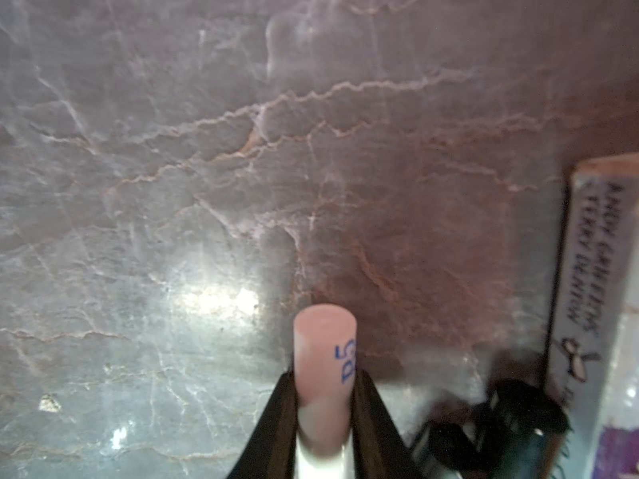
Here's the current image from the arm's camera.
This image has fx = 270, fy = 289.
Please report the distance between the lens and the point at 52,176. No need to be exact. 0.08 m.
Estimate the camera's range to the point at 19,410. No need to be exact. 0.11 m.
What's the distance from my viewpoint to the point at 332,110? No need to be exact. 0.07 m.
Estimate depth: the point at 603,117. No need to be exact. 0.07 m.
